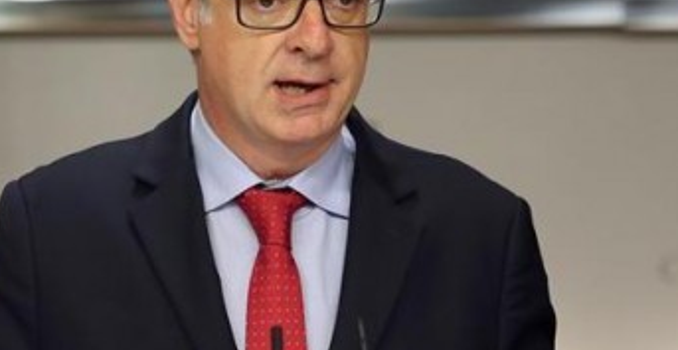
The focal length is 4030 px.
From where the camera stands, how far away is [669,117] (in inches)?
348

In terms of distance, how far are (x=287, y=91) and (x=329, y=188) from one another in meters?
0.30

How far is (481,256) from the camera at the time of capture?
449 cm

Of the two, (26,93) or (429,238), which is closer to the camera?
(429,238)

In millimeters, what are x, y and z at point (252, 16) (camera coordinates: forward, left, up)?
(4194, 91, 165)

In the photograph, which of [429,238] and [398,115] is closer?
[429,238]

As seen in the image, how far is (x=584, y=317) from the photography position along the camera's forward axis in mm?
8885

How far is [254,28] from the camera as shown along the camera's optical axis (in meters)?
4.18

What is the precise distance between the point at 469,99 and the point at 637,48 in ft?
1.25

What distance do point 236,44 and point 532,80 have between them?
458 centimetres

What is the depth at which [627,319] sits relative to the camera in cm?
890

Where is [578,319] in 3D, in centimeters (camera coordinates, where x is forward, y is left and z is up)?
(888, -53, -32)

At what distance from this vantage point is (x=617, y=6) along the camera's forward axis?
8695 millimetres

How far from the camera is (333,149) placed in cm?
452

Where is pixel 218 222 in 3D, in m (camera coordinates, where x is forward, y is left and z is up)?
(4.48, 0.13, -0.05)

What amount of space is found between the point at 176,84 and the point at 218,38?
14.5 ft

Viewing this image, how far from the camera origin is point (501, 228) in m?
4.55

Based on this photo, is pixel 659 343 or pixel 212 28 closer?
pixel 212 28

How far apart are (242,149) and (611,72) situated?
4394 millimetres

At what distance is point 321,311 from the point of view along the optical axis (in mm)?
4376

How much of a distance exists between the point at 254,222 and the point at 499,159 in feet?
14.3
